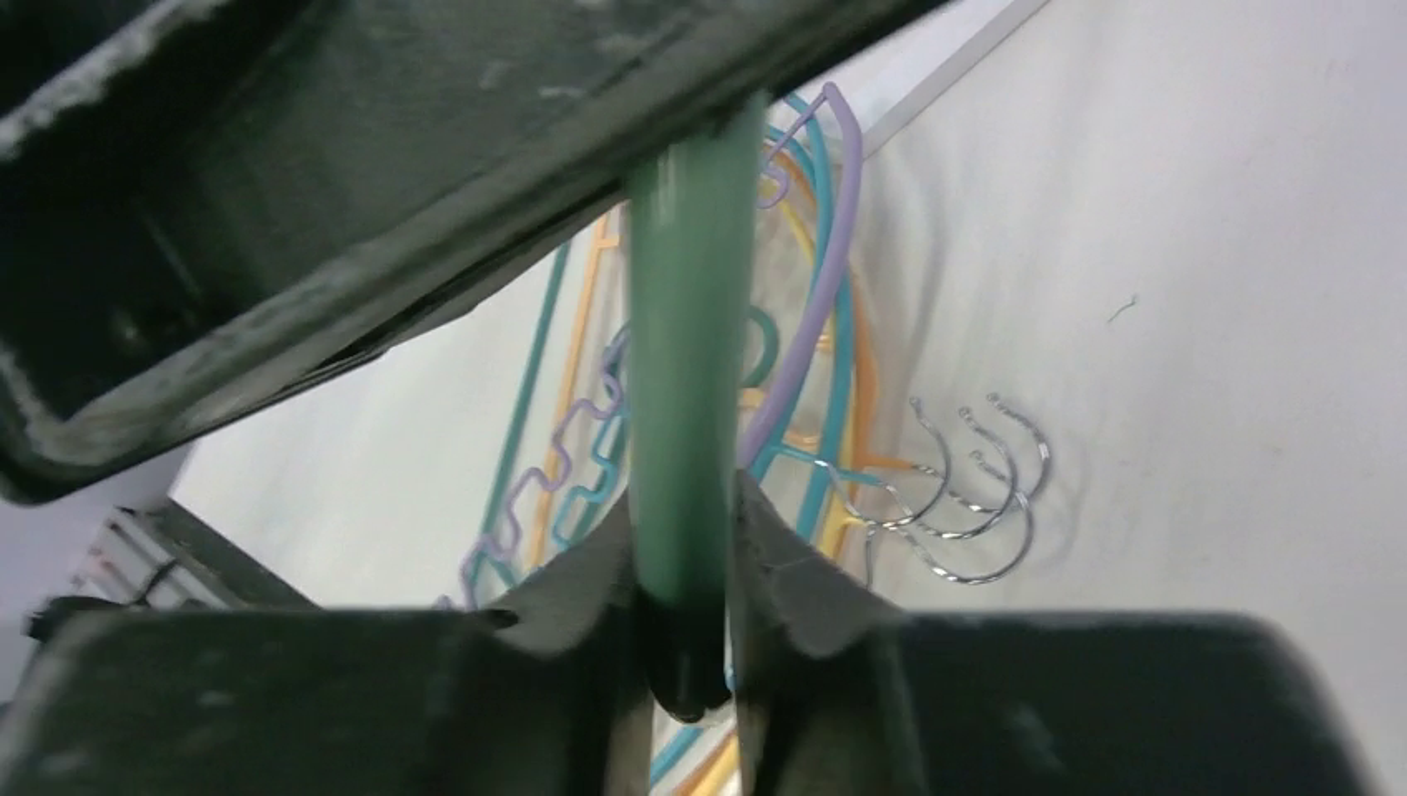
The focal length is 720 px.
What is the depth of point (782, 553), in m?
0.10
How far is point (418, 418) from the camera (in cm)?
53.6
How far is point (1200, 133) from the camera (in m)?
0.33
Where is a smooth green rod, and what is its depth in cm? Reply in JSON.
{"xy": [691, 191], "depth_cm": 6.7}
